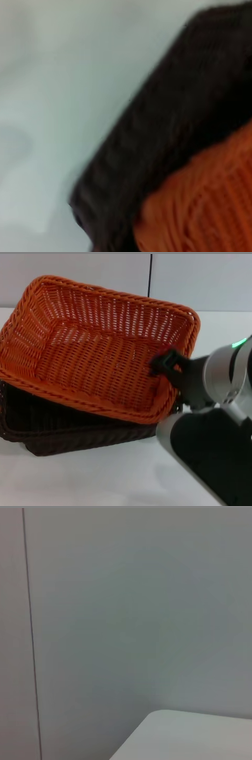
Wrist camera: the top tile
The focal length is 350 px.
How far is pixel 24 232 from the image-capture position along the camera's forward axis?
0.289m

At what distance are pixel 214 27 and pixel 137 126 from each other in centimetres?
9.6

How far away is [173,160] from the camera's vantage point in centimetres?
22.3

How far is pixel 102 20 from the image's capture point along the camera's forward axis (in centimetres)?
29.2

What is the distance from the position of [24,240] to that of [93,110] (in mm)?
121

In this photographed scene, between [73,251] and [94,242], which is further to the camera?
[73,251]

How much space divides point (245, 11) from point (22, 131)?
0.616ft

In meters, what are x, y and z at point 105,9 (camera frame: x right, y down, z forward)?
(-0.017, -0.095, 0.291)

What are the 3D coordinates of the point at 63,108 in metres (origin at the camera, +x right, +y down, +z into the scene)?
(-0.051, -0.014, 0.287)

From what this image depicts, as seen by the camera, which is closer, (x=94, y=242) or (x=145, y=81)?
(x=94, y=242)

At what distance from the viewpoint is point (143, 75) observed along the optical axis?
0.311 meters

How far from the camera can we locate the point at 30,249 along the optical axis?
0.964 feet

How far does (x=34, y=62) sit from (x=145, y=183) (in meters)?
0.130

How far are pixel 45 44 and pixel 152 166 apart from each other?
0.425ft

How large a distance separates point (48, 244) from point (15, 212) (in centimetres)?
4.4

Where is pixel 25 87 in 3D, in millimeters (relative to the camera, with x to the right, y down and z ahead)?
(-77, -30, 271)

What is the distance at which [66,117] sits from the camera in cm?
28.9

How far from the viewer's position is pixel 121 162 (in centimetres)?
25.2

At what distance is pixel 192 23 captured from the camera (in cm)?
31.0

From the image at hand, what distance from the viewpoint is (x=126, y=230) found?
0.708 feet
